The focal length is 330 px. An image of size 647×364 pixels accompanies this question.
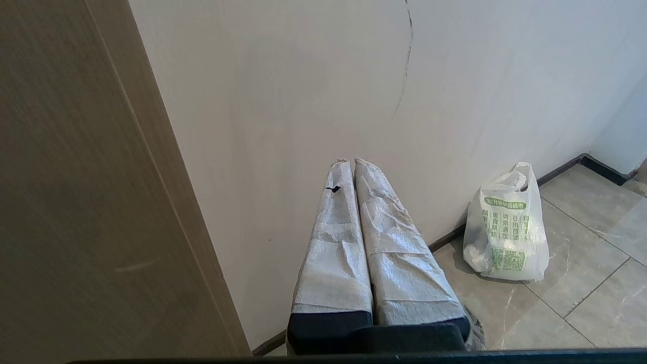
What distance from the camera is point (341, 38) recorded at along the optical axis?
1.345 ft

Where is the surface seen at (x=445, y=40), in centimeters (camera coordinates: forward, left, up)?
(51.5, -18.8, 23.1)

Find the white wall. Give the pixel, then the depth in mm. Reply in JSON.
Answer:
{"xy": [303, 75], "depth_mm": 413}

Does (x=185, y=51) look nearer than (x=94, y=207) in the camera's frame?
No

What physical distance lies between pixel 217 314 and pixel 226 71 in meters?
0.26

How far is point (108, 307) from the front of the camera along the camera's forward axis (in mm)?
239

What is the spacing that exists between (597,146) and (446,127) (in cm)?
117.9

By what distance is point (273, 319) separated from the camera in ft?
2.54

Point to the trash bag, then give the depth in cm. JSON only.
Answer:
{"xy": [506, 228], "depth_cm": 97.9}

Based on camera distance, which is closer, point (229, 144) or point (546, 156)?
point (229, 144)

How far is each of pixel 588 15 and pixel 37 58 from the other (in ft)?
3.14

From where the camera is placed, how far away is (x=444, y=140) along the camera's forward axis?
70.2 centimetres

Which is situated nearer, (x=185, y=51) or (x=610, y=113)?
(x=185, y=51)

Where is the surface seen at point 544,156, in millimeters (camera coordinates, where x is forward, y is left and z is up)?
(1154, -772, 111)

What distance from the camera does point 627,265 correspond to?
3.570 ft

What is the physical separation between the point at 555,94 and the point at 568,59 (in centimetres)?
11.0

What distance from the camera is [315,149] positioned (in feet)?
1.66

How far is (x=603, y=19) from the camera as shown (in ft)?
2.51

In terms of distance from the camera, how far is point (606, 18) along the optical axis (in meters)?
0.77
